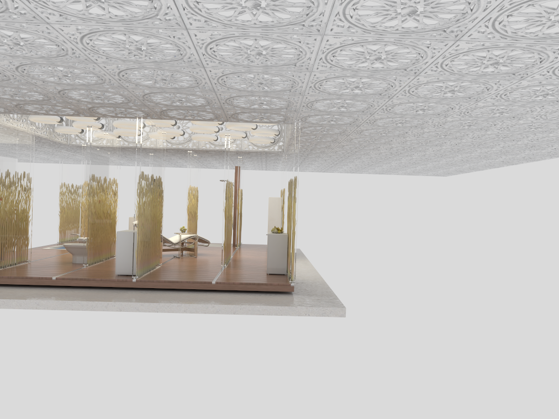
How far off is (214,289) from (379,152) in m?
7.27

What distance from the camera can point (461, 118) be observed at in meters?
8.22

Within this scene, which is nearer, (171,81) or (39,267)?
(171,81)

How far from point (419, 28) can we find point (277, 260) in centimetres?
532

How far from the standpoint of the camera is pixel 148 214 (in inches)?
330

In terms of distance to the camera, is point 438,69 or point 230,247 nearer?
point 438,69

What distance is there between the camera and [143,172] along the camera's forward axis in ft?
26.0

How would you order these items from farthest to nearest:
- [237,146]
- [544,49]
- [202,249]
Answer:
[237,146] → [202,249] → [544,49]

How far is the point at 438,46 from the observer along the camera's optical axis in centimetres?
465

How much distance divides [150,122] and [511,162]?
1134 centimetres

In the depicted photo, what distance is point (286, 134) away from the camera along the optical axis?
13.4m

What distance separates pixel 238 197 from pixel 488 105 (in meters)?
7.99

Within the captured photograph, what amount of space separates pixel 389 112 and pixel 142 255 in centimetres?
463

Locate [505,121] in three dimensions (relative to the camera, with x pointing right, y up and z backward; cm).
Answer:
(383, 150, -829)

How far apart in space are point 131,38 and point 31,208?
19.5 feet

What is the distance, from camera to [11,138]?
8.59 m

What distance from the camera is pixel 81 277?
7.79m

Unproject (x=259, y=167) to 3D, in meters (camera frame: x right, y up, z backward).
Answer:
(-0.82, 1.70, -19.89)

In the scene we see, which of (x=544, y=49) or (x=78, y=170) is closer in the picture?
(x=544, y=49)

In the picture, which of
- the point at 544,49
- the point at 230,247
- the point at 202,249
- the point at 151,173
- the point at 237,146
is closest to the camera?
the point at 544,49

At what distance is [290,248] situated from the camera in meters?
7.97

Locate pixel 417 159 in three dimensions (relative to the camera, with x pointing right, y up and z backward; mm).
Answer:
(4177, 1523, -14840)

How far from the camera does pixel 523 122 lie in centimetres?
843
